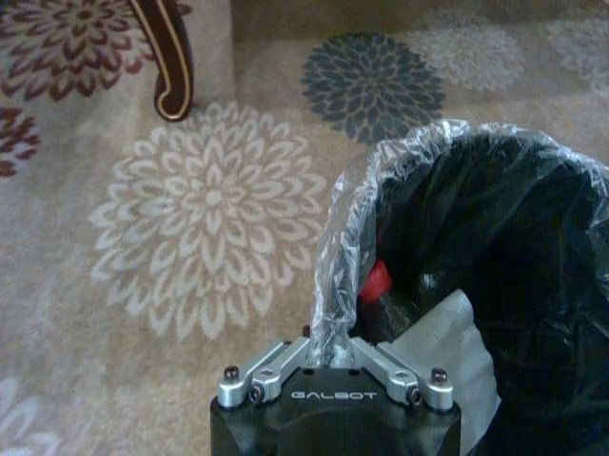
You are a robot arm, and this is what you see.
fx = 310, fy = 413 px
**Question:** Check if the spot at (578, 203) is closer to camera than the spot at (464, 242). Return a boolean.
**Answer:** True

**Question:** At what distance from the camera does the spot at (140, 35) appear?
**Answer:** The estimated depth of the spot at (140, 35) from the camera is 33.2 inches.

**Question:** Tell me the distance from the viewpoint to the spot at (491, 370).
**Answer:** Relative to the camera, the spot at (491, 370) sits at a depth of 10.3 inches.

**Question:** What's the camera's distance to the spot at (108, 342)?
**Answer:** The estimated depth of the spot at (108, 342) from the camera is 18.8 inches.

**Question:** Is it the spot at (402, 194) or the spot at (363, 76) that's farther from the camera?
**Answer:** Of the spot at (402, 194) and the spot at (363, 76), the one with the larger depth is the spot at (363, 76).

